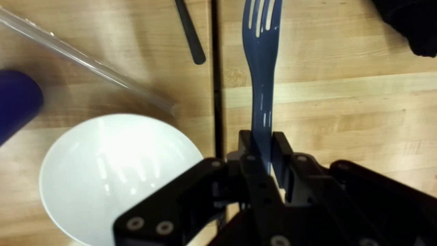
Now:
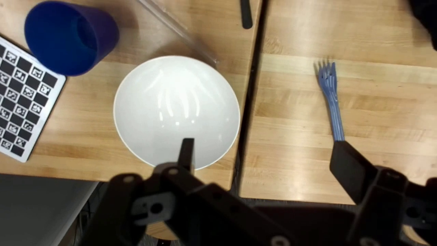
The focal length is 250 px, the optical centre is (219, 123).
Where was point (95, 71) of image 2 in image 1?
[18, 144]
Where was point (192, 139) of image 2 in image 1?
moved
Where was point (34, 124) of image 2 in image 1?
out of view
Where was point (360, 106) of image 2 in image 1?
[346, 128]
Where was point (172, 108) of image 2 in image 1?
[127, 172]
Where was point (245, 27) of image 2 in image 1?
[197, 62]
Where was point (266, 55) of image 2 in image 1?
[229, 90]
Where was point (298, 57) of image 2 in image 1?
hidden
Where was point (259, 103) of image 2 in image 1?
[232, 144]
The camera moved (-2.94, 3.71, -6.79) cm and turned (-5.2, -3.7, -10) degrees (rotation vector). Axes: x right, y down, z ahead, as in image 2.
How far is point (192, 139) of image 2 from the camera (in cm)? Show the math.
Same point in image 1: it moved, so can't triangulate
Depth by eye ~ 14.9 cm
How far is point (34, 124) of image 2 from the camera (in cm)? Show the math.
Same point in image 1: out of view, so can't triangulate
Depth by eye ~ 42.8 cm
